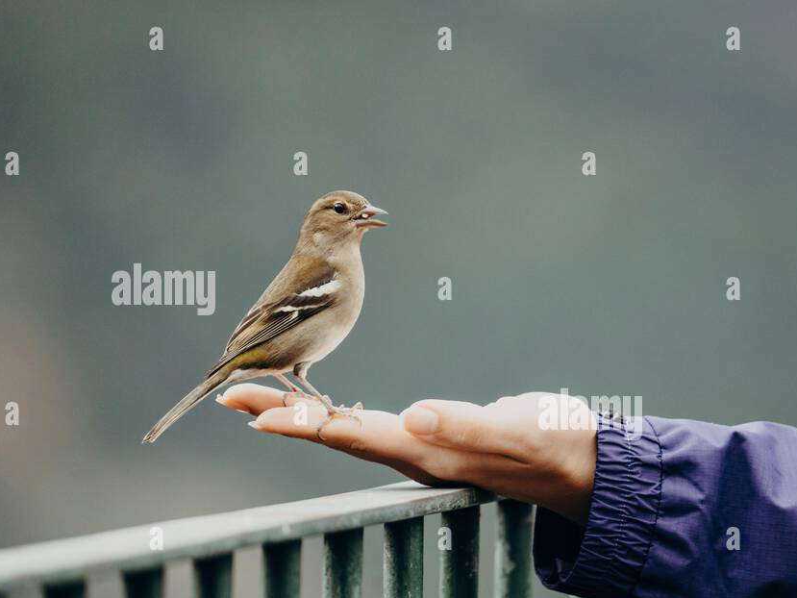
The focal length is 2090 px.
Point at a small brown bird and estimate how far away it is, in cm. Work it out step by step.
Position in the image: (298, 307)
Endpoints: (151, 441), (373, 207)
Size in the image = sqrt((373 - 151)**2 + (441 - 207)**2) = 323 px
Physical size ~ 14.3 cm
Distance from the camera = focal length * physical size / size in the image = 2090 * 14.3 / 323 = 92.5 cm
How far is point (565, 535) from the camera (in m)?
0.683
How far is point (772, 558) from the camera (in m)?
0.657
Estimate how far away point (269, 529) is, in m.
0.594
